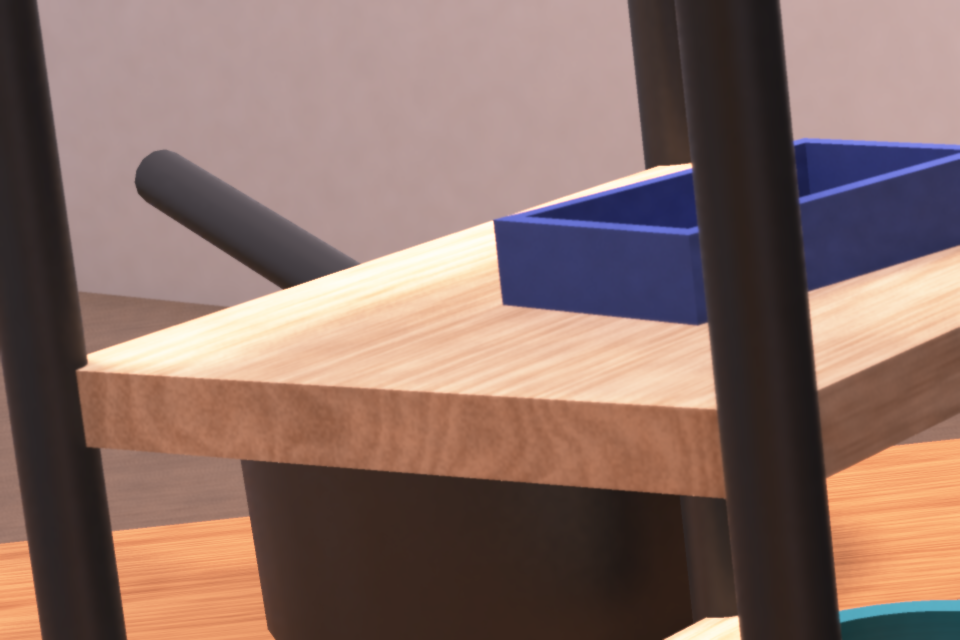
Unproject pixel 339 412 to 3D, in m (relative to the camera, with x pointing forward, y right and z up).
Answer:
(0.685, -0.029, -0.019)

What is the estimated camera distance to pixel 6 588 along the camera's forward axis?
113.5 centimetres

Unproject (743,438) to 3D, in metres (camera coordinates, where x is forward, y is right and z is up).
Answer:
(0.611, 0.049, -0.022)

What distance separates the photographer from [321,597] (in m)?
1.001

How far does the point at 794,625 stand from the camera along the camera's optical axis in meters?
0.616

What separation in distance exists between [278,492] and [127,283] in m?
4.113

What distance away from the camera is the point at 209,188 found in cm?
120.7

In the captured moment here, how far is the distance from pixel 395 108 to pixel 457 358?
3854 millimetres

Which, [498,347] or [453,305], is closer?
[498,347]

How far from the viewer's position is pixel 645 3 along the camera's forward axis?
911 millimetres

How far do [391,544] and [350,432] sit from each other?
0.976 feet

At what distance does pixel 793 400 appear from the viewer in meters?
0.609

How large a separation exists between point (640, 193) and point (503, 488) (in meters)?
0.216

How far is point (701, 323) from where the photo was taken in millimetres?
703

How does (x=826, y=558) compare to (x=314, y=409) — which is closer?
(x=826, y=558)

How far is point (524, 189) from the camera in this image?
4383 mm

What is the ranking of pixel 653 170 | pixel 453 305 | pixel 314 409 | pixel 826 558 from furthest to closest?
pixel 653 170 → pixel 453 305 → pixel 314 409 → pixel 826 558

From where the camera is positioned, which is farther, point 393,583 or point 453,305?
point 393,583

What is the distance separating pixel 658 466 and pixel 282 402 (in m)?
0.097

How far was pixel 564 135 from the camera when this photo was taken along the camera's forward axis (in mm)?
4304

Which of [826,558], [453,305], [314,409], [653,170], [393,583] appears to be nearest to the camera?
[826,558]

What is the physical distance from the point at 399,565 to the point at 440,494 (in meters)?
0.027

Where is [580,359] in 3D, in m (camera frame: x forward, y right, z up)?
(0.683, 0.021, -0.008)
